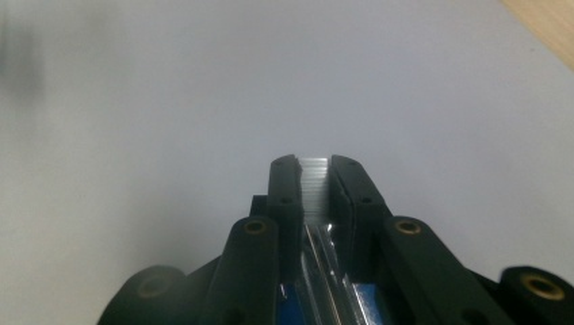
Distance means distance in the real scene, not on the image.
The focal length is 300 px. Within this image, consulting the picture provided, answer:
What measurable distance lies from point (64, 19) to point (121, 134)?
14.5 centimetres

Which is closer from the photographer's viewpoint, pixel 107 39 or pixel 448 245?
pixel 448 245

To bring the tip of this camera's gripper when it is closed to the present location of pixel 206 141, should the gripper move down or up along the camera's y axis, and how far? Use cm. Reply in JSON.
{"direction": "up", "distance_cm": 2.0}

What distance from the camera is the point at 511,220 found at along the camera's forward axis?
0.156 m

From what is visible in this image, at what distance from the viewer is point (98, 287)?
15.2 centimetres

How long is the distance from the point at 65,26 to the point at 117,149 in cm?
14.4

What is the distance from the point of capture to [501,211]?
0.518 feet

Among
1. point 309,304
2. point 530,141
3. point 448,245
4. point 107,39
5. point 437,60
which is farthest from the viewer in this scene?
point 107,39

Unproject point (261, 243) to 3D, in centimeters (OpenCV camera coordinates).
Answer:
(-0.5, 1.7, 6.3)

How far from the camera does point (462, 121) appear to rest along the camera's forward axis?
0.604ft

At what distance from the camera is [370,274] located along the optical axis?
0.076 meters

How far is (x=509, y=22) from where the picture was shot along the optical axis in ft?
0.719

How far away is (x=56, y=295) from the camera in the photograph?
0.499 ft

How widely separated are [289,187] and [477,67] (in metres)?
0.193

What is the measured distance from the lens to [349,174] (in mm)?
90

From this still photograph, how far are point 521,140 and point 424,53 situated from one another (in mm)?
85

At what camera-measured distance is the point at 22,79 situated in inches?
8.81

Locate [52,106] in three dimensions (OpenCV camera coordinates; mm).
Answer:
(-169, -40, 210)

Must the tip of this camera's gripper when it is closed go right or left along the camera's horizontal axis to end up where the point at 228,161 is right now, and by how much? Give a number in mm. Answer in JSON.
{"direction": "left", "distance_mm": 45}

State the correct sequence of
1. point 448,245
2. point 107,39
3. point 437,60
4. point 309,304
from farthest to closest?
point 107,39 → point 437,60 → point 448,245 → point 309,304

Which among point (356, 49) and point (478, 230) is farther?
point (356, 49)

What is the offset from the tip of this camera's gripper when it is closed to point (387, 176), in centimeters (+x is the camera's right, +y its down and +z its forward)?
(5.0, 0.2, 5.8)

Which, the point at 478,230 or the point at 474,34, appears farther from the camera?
the point at 474,34

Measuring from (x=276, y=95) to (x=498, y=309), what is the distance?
0.174 m

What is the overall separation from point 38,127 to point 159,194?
0.357ft

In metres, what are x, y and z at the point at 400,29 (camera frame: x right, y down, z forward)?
(0.087, -0.101, 0.223)

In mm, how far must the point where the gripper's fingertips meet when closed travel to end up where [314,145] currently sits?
72
